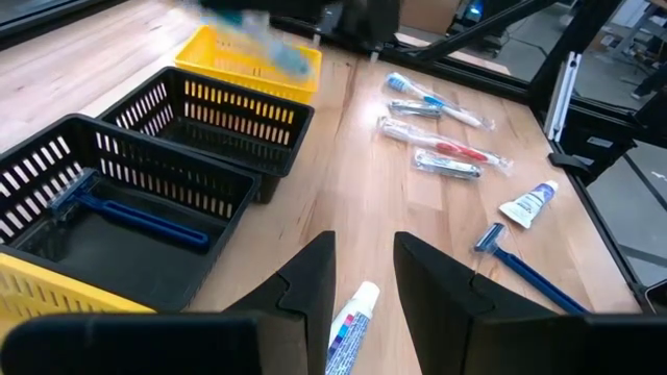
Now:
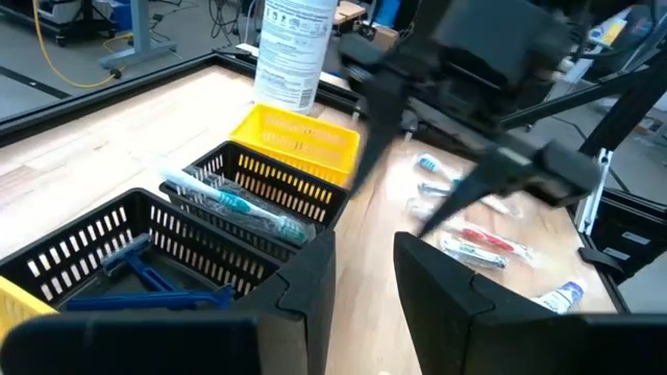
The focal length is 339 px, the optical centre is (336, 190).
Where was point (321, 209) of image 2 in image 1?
[284, 131]
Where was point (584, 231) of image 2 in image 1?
[553, 138]
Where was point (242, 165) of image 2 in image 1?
[189, 93]
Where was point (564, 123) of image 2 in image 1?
[529, 46]
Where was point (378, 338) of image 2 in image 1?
[359, 252]
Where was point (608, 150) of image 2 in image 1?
[576, 53]
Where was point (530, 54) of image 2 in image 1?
moved
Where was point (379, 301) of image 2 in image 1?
[357, 218]
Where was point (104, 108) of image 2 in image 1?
[18, 43]
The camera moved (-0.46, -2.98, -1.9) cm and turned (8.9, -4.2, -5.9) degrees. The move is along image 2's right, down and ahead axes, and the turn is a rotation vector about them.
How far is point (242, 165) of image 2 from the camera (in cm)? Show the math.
In image 1: (189, 93)
Lens distortion: small
Without the rotation = (189, 93) rotated by (-8.9, 4.2, 5.9) degrees = (229, 137)
Disparity in y = 137 - 165 = -28 px
Pixels from centre = 137 - 190 = -53 px
Depth = (focal length * move down - pixels from centre * move ahead) / disparity = (339 * (-2.98) - (-53) * (-1.9)) / (-28) = (-1010.22 - 100.7) / (-28) = -1110.92 / (-28) = 39.7 cm
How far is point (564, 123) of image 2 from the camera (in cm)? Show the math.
In image 1: (529, 46)
Lens distortion: small
Without the rotation = (529, 46) rotated by (-8.9, 4.2, 5.9) degrees = (564, 121)
Disparity in y = 121 - 123 = -2 px, too small to triangulate
Depth by eye: about 368.7 cm
